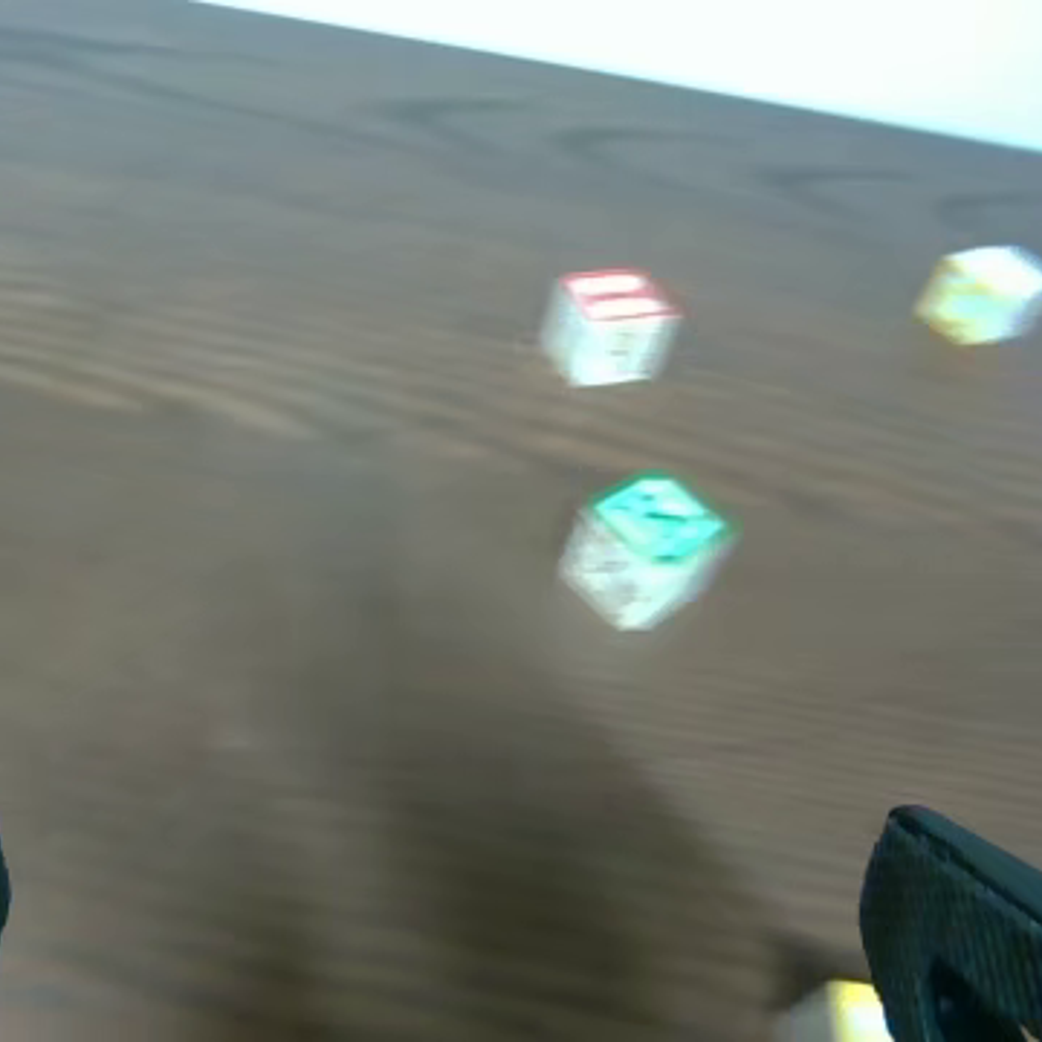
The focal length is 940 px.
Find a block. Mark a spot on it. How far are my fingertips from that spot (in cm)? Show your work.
Where the fingertips would meet: pixel (417, 855), depth ~ 9.5 cm
Block: pixel (994, 287), depth ~ 39.3 cm
Forward = object depth - fingertip depth = 39.3 - 9.5 = 29.8 cm
Right of the fingertips ~ 24.0 cm
Down from the fingertips ~ -13.3 cm
Distance = sqrt(forward**2 + right**2 + down**2) = sqrt(29.8**2 + 24.0**2 + (-13.3)**2) = 40.5 cm
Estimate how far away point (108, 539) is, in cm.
27.8
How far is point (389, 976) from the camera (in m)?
0.209
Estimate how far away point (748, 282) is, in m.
0.420
